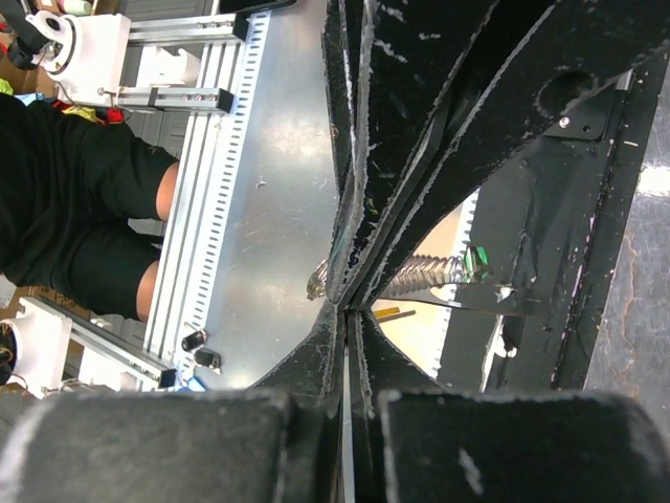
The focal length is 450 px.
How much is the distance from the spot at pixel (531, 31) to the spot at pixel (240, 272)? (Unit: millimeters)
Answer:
Approx. 610 millimeters
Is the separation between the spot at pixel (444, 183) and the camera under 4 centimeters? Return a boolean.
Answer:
False
